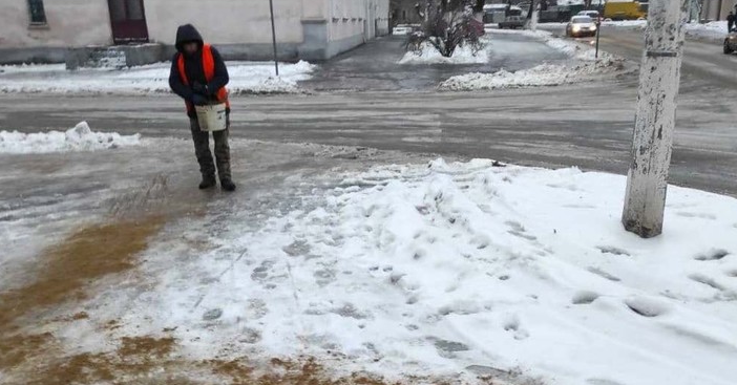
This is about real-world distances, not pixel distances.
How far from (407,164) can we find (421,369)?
4.37 meters

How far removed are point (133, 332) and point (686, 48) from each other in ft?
88.4

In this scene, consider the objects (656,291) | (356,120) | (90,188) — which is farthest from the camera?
(356,120)

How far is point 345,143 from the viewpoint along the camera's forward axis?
864cm

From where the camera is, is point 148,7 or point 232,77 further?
point 148,7

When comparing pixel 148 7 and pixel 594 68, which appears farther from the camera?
pixel 148 7

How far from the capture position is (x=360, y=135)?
916 centimetres

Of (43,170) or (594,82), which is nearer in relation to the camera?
(43,170)

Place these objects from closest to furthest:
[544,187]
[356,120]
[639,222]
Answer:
[639,222], [544,187], [356,120]

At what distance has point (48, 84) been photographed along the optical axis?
55.8 feet

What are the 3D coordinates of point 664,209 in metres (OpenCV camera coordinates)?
(2.24, 0.13, 4.33)

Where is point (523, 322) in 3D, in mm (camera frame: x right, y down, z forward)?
(879, 736, 3280)

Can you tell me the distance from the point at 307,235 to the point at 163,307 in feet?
4.57

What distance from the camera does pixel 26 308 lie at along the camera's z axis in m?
3.84

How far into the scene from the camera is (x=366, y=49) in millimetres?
28003

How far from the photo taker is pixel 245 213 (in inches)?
217

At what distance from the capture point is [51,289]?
13.5ft

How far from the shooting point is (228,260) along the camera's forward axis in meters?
4.41

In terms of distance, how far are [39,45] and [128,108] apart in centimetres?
1378

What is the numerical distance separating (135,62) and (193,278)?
18841mm

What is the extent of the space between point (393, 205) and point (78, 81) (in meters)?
15.6

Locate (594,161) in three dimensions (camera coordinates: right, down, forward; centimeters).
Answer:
(286, -40, 721)

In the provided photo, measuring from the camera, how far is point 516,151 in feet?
25.6
